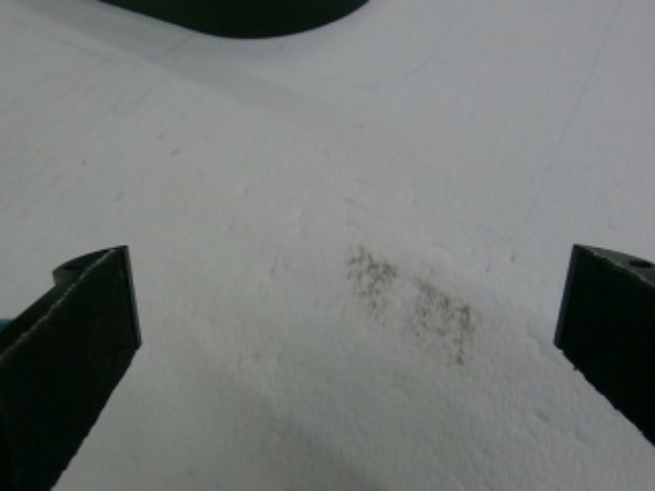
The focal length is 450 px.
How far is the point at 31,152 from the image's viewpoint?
0.21 metres

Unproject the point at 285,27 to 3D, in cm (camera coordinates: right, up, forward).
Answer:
(-2.3, 12.0, 24.3)

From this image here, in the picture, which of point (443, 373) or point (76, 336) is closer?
point (76, 336)

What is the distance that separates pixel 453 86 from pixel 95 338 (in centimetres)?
19.6

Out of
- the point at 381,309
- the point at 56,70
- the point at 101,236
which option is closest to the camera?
the point at 381,309

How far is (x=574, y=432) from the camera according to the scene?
13.2cm

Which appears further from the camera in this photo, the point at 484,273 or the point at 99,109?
the point at 99,109

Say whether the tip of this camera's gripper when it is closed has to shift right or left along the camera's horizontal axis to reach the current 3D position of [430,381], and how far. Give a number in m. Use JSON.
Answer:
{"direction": "right", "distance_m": 0.031}

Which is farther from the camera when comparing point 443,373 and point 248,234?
point 248,234

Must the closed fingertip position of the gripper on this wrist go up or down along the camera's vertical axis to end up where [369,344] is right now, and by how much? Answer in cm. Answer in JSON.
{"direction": "down", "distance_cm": 2.6}

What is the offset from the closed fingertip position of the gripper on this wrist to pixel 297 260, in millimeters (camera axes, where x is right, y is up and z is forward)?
(-13, 1, 54)

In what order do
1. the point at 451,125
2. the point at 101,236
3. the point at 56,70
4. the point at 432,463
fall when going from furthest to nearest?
the point at 56,70, the point at 451,125, the point at 101,236, the point at 432,463

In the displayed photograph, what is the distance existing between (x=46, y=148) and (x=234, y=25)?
0.389 feet

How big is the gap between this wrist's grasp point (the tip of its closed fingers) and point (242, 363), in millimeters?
56

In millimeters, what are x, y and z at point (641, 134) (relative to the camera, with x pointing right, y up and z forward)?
(131, 47, 194)

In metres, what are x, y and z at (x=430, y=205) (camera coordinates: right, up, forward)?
(0.040, 0.016, 0.179)

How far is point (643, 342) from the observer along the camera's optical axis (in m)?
0.08

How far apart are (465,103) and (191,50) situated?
0.15 metres

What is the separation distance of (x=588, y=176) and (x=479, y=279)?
0.220 feet

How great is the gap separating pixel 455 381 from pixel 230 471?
0.241 feet

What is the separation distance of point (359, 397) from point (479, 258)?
0.07 meters

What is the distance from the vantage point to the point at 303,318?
0.15 m

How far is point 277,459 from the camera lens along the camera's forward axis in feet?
0.43

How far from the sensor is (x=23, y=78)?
0.24 meters

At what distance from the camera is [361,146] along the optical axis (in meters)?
0.20

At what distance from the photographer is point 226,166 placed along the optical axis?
19.5 cm

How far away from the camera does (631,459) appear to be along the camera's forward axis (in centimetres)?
12.8
